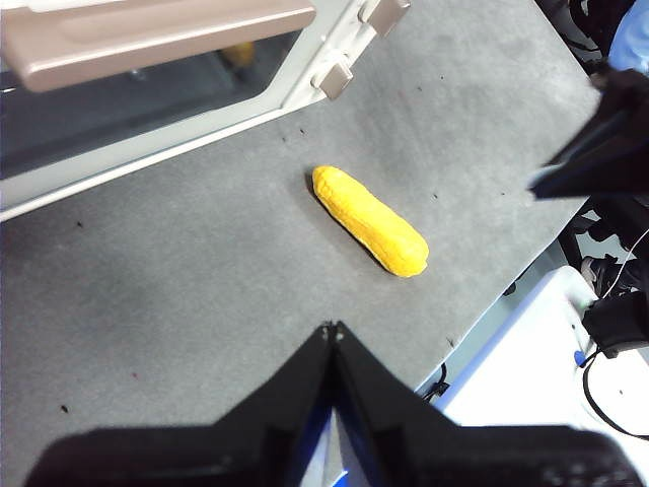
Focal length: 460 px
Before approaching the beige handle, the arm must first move 0.089 metres left and 0.078 metres up.
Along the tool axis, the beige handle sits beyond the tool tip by 0.057 metres.
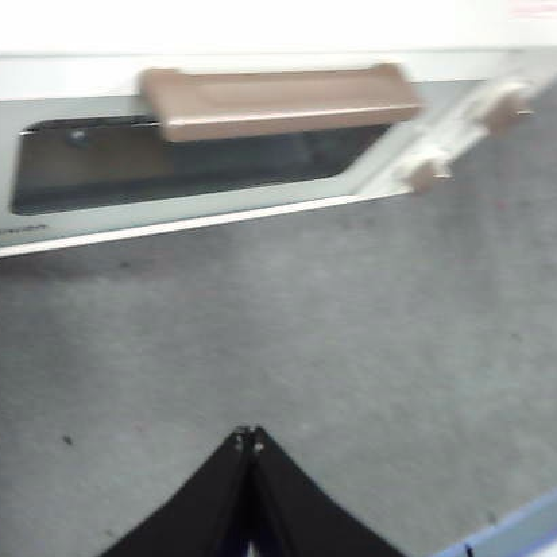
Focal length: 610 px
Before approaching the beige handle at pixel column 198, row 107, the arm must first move 0.020 metres left and 0.067 metres up.
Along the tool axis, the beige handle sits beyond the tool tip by 0.140 metres.
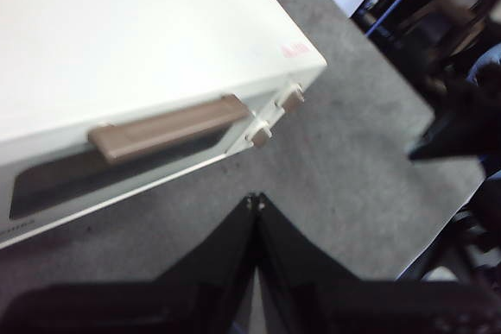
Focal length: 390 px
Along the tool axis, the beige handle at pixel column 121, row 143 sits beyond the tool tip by 0.135 metres.
